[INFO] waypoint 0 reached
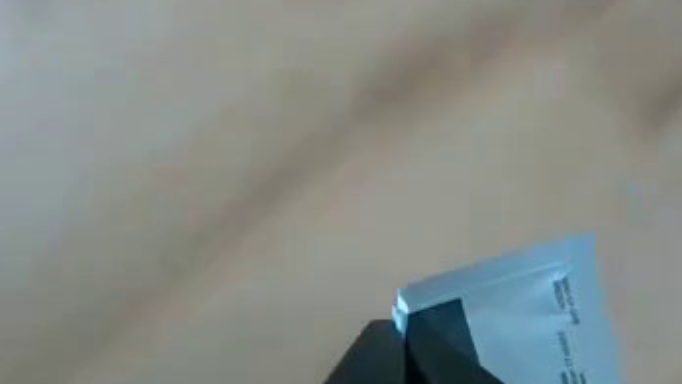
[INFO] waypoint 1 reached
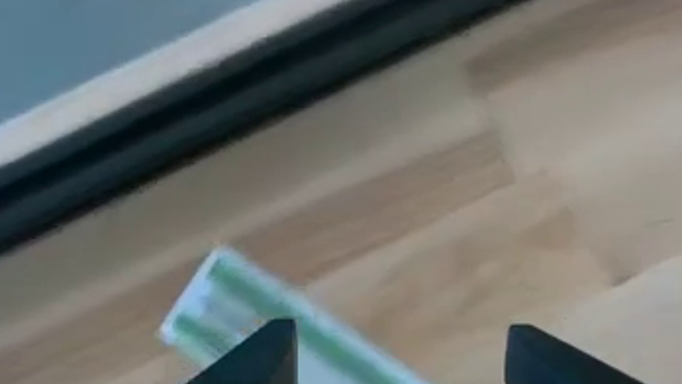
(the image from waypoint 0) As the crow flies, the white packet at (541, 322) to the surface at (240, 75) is 11.0 cm.
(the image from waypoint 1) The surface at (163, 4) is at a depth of 23.1 cm.
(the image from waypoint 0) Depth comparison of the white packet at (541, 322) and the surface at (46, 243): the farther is the surface at (46, 243).
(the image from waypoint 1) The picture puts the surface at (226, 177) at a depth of 21.3 cm.
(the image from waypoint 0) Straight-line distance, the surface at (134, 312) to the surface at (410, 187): 7.7 cm.
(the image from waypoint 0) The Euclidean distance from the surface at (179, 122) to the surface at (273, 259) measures 4.6 cm.
